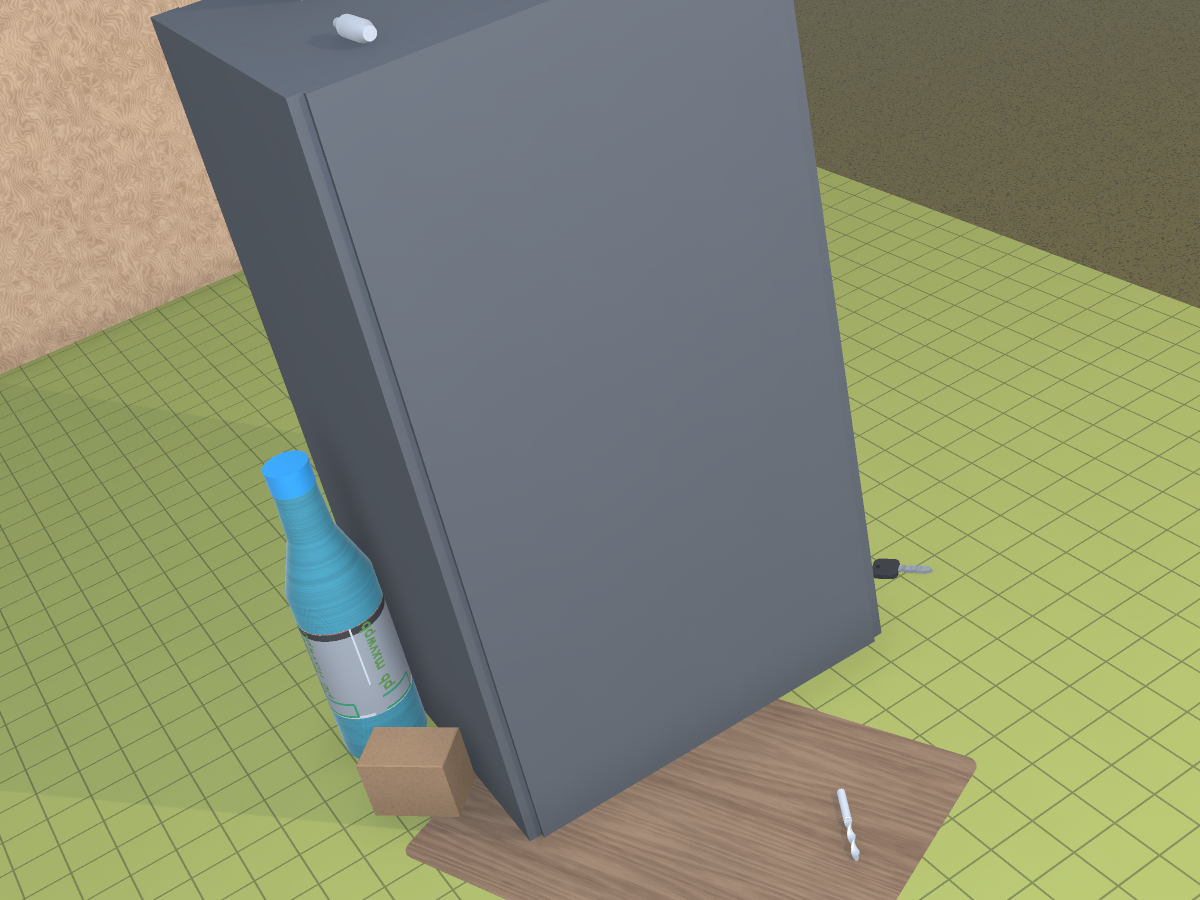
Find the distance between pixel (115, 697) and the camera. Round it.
Around 120cm.
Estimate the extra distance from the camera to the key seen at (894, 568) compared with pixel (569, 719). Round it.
Around 17cm.
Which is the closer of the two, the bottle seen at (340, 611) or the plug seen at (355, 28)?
The plug.
